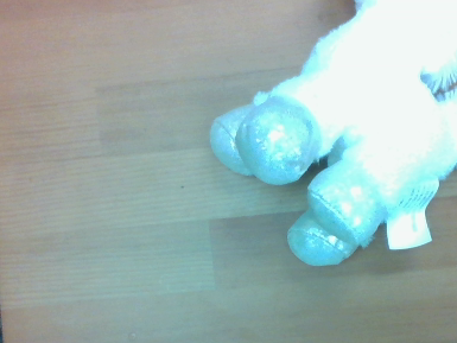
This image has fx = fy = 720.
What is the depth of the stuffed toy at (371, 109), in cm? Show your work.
Real size: about 12.7 cm
Edge pixels: (349, 22), (408, 247)
Apparent size = sqrt((408 - 349)^2 + (247 - 22)^2) = 233 px
Distance from the camera = focal length * real size / apparent size = 720 * 12.7 / 233 = 39.2 cm
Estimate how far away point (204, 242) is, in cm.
43.9
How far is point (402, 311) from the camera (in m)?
0.436
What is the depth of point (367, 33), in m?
0.385
